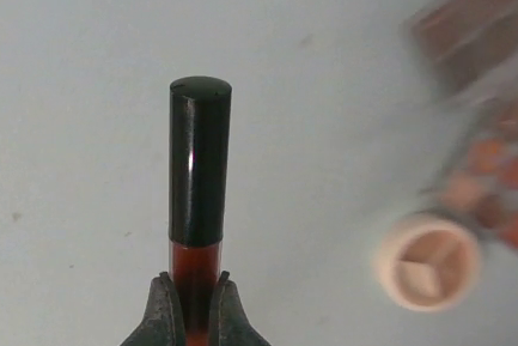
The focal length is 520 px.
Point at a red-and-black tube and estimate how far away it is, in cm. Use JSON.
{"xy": [201, 92], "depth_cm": 10.5}
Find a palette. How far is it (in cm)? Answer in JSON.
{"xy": [515, 176], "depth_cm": 26.4}
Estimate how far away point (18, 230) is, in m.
0.254
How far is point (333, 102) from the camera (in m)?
0.250
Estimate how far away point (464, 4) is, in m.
0.239
